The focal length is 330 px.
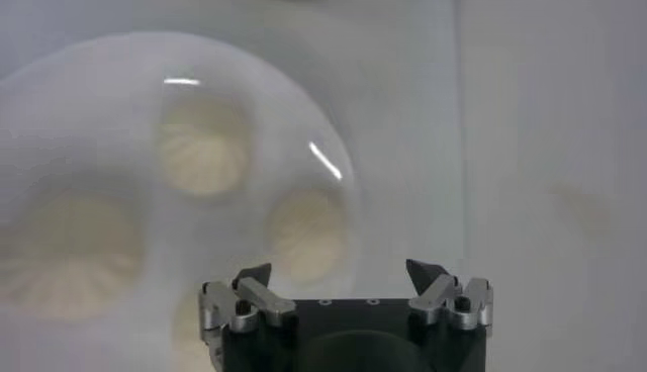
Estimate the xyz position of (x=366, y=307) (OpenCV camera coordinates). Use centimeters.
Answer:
(1.9, 5.5, 15.9)

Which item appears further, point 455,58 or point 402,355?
point 455,58

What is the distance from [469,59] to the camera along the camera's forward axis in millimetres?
468

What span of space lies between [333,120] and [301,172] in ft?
0.240

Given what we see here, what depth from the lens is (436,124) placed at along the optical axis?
1.431 feet

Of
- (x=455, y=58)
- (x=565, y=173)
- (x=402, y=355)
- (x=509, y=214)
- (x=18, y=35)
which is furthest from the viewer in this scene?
(x=455, y=58)

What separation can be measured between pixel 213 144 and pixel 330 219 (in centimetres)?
13.1

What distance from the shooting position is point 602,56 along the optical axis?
0.341 metres

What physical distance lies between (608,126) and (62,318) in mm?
506

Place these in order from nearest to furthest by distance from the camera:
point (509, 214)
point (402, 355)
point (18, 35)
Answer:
point (402, 355)
point (18, 35)
point (509, 214)

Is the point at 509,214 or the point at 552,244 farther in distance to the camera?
the point at 509,214

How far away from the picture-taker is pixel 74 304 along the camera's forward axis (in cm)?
23.4

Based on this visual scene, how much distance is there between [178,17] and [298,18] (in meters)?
0.120

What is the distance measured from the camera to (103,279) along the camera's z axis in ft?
0.799

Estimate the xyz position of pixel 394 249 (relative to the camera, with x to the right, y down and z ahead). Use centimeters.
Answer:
(8.0, 6.6, 38.7)

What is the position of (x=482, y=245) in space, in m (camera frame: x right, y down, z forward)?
(0.209, 0.070, 0.442)

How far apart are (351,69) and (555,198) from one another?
10.72 inches

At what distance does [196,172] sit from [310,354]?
0.200 meters

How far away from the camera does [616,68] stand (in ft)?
1.087

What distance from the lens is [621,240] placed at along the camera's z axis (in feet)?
1.059

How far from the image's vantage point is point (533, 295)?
388 mm

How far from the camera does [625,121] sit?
0.324m

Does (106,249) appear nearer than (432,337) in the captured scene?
No
